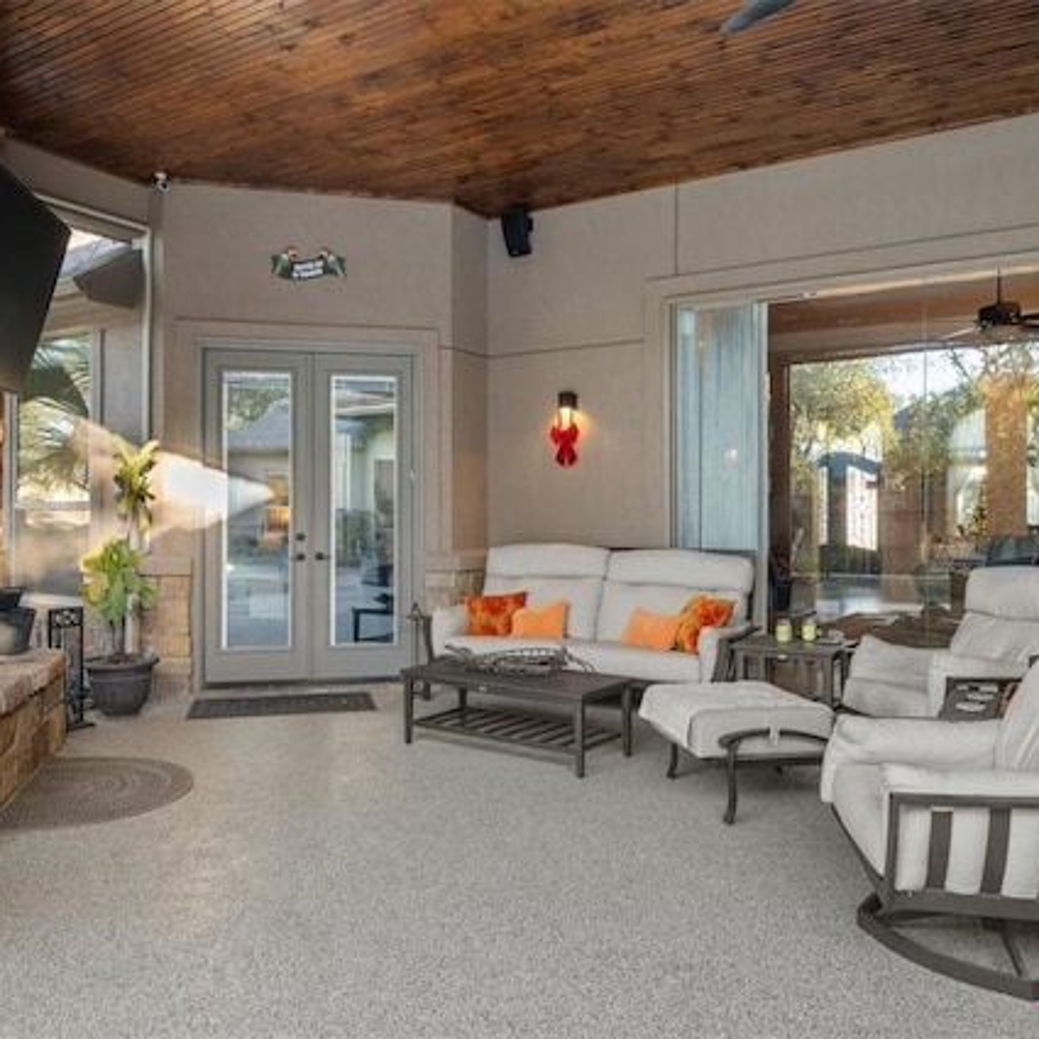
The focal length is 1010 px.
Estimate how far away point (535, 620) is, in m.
6.219
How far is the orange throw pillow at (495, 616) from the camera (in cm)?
627.3
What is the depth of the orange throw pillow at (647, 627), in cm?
583.2
